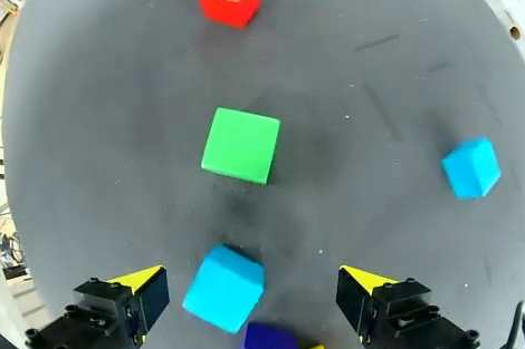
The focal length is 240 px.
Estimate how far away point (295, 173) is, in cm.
12.9
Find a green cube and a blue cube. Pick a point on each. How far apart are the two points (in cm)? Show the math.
Green cube: pixel (239, 149), depth ≈ 10.0 cm
Blue cube: pixel (225, 292), depth ≈ 9.6 cm
Offset in the image plane ≈ 6.3 cm
Depth offset = 10.0 − 9.6 = 0.4 cm
Distance = √(offset in the image plane² + depth offset²) = √(6.3² + 0.4²) = 6.3 cm
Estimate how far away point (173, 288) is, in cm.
12.9
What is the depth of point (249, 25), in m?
0.13
